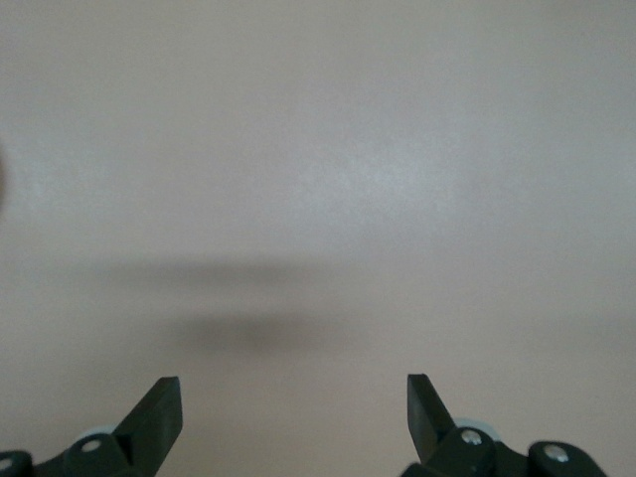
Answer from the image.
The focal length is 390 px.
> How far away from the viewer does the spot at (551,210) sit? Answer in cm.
44.3
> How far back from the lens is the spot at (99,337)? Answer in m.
0.453
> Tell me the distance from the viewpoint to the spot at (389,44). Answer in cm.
43.2
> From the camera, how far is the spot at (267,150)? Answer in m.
0.439
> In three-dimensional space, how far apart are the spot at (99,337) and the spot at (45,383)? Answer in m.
0.088
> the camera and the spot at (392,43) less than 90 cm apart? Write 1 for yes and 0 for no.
1
